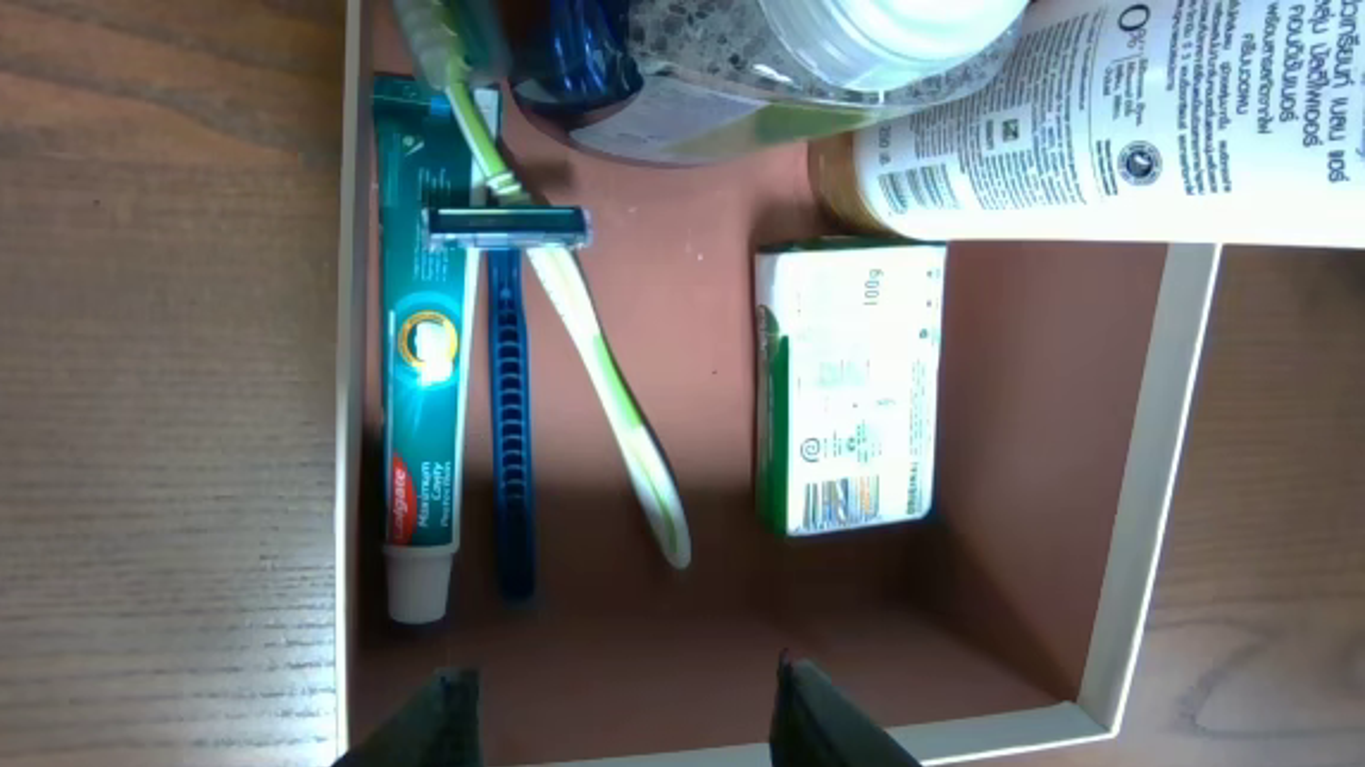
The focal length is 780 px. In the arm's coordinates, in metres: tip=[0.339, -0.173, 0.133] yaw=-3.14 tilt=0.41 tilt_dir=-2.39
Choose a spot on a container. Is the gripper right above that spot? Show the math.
Container: at (1166, 120)
Where the gripper would land: (466, 471)
Gap right in the image ~ 0.109 m
Gap up in the image ~ 0.081 m
Image right, in the arm's axes = (cos(yaw), sin(yaw)) = (cos(-3.14), sin(-3.14)) = (-1.000, -0.002)
Image up, in the arm's axes = (-sin(yaw), cos(yaw)) = (0.002, -1.000)
Move = gap right * image right + gap up * image up = 0.109 * (-1.000, -0.002) + 0.081 * (0.002, -1.000) = (-0.109, -0.081) m
New position = tip + move = (0.339, -0.173) + (-0.109, -0.081) = (0.230, -0.254) m
Distance to move = sqrt((-0.109)**2 + (-0.081)**2) = 0.136 m
Lined up (within 0.02 m)? 0.136 >= 0.02, so no
